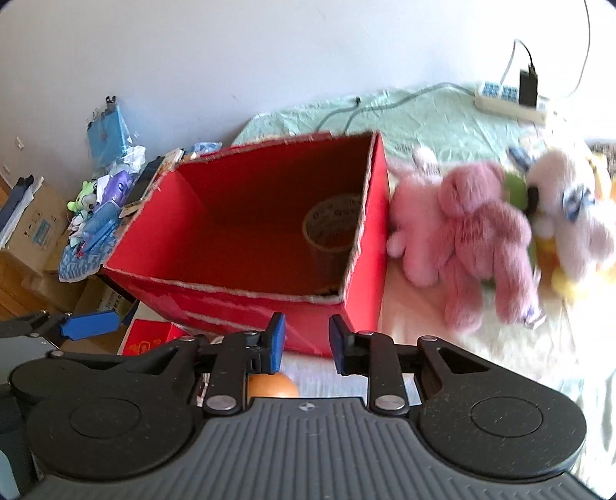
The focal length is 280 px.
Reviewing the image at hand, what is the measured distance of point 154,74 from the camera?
0.61 meters

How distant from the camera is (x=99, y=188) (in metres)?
0.68

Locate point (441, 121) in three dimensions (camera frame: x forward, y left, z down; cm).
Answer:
(44.0, -23.8, -22.6)

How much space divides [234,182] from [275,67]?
0.41m

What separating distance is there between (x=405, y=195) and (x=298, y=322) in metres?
0.16

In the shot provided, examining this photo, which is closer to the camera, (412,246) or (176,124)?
(412,246)

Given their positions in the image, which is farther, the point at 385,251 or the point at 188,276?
the point at 188,276

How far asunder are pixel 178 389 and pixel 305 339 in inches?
6.09

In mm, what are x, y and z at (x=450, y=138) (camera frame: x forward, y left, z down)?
(404, -233, -178)

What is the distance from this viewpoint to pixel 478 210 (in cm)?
20.6

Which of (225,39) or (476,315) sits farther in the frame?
(225,39)

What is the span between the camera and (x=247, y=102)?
666 mm

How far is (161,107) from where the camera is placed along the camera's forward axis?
2.304 feet

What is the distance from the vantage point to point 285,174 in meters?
0.32

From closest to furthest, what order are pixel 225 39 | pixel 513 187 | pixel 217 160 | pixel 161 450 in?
1. pixel 161 450
2. pixel 513 187
3. pixel 217 160
4. pixel 225 39

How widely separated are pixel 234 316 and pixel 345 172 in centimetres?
18.1

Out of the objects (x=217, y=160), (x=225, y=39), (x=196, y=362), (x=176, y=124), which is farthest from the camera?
(x=176, y=124)

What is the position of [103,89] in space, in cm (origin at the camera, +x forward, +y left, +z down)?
(64.9, 67.0, -51.5)

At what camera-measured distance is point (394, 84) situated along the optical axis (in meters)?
0.56

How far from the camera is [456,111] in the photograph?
1.467 ft

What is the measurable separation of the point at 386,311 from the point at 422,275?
0.05m

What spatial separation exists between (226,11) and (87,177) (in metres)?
1.02

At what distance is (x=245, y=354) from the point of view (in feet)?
0.26
